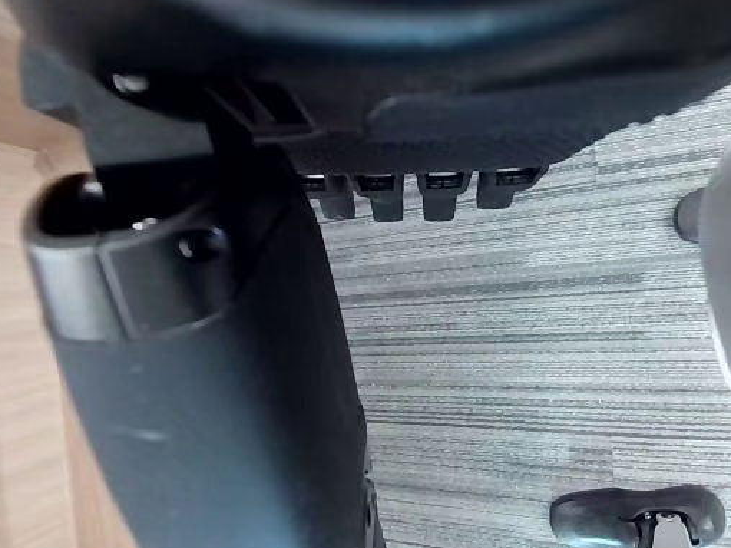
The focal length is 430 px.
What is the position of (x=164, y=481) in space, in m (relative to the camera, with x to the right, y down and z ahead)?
(-0.025, 0.026, 0.056)

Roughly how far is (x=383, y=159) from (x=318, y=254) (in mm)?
20

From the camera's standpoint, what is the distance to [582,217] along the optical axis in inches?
21.05

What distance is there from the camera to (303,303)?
0.063m

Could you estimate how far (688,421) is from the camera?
49.0cm

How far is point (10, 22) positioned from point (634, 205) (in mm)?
709

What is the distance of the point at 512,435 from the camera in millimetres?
575

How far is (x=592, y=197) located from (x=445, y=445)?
392 millimetres

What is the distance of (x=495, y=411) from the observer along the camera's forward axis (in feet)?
1.916

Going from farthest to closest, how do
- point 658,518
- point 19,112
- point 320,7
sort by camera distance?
point 19,112 > point 658,518 > point 320,7

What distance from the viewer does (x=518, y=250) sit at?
56.8cm

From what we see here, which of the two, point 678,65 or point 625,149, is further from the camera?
point 625,149

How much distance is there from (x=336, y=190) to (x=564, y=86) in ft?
0.221

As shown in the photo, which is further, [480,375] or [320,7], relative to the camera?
[480,375]

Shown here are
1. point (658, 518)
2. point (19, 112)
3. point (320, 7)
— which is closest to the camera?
point (320, 7)

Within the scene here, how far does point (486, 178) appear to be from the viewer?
0.339ft

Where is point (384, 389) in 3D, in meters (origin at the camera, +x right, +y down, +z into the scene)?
(0.030, 0.174, 0.651)

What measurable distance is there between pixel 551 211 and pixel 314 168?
539mm

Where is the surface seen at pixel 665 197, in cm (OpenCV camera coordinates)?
(35.8, -9.1, 49.7)

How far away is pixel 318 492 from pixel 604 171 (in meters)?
0.574

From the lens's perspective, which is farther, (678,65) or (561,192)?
(561,192)

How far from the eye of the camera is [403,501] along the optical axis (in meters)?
0.641

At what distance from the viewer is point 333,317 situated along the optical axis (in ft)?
0.245
